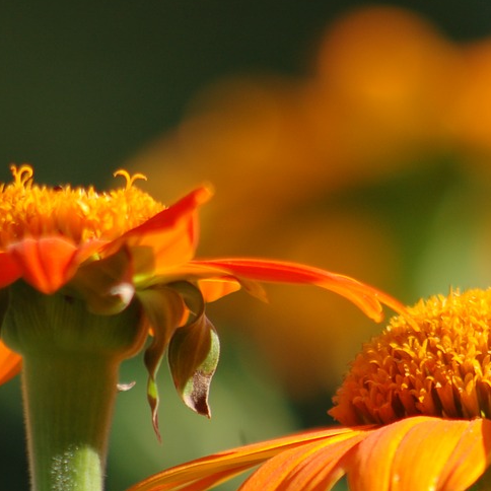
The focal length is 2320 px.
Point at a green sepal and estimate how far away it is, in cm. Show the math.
Position in the image: (160, 339)
Edges: (155, 436), (162, 288)
Size in the image = √((162 − 155)² + (436 − 288)²) = 148 px
Actual size ≈ 1.2 cm
Depth = focal length × actual size / size in the image = 2320 × 1.2 / 148 = 18.8 cm
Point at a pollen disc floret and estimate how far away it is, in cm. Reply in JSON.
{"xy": [468, 358], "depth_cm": 20.4}
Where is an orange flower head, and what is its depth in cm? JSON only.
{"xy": [487, 430], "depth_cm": 19.2}
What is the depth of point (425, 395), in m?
0.202
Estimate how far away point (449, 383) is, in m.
0.203
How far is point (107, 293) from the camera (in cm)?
19.0
